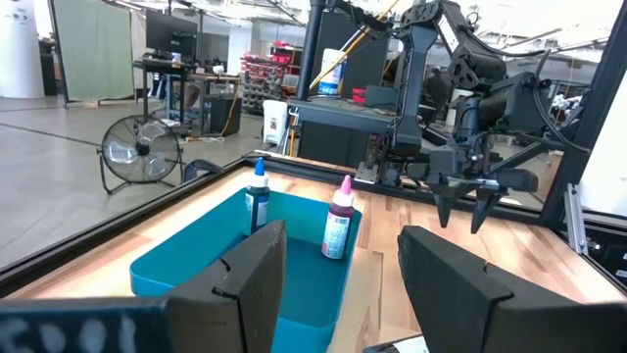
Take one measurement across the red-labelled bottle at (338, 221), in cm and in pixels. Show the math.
Real size ≈ 11.7 cm
Opposite edges: (330, 257), (349, 176)
Size in pixels = sqrt((349 - 330)^2 + (257 - 176)^2) = 83 px
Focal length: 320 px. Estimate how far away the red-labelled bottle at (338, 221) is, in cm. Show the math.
Distance from the camera = focal length * real size / size in pixels = 320 * 11.7 / 83 = 45.1 cm
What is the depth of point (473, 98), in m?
0.45
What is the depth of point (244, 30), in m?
4.00
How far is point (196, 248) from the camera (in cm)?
35.8
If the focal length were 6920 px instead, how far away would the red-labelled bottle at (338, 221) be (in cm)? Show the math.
Distance from the camera = focal length * real size / size in pixels = 6920 * 11.7 / 83 = 975.5 cm
